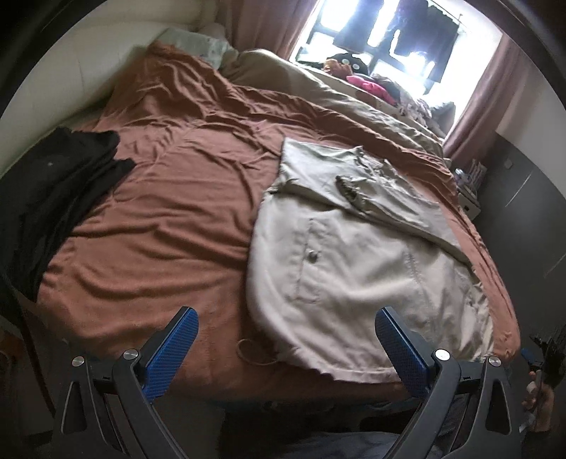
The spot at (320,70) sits 1450 mm from the camera.
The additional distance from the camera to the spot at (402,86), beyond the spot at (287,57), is 174 mm.
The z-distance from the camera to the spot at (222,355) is 202 mm.
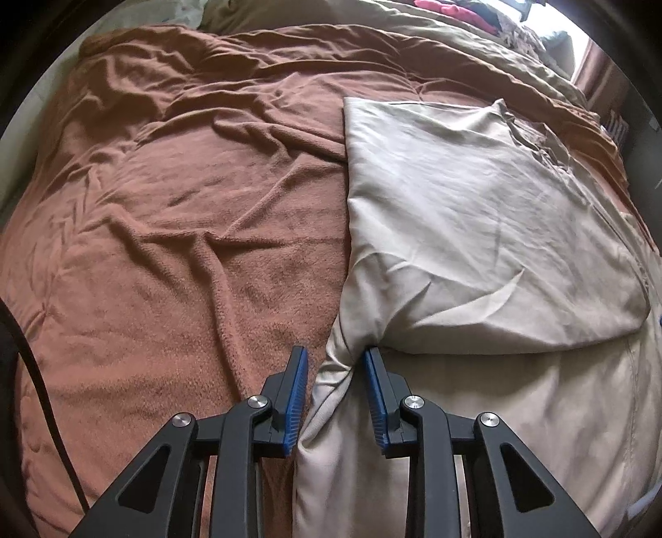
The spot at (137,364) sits 109 mm from the camera.
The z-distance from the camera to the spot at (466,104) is 310 mm.
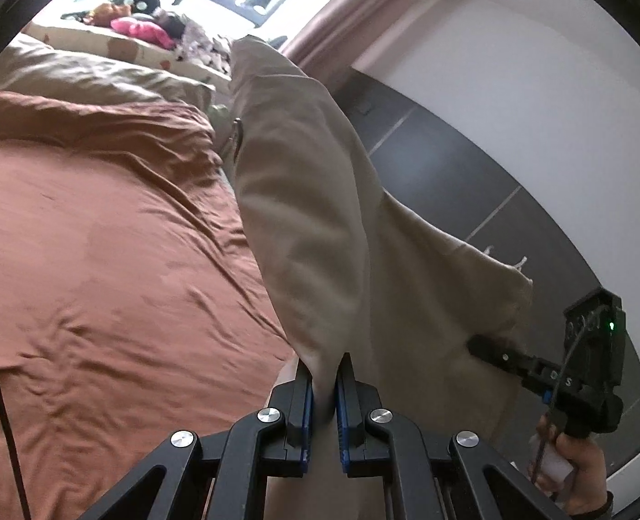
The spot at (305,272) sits 112 mm from the camera.
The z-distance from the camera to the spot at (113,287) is 339 mm.
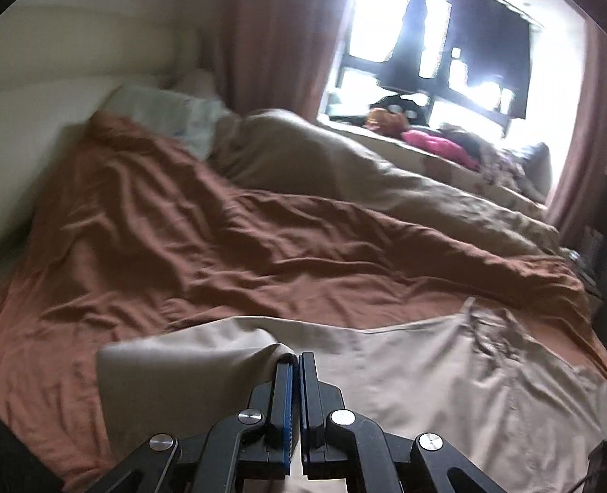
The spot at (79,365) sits 260 mm from the camera.
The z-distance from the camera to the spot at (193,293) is 433 mm.
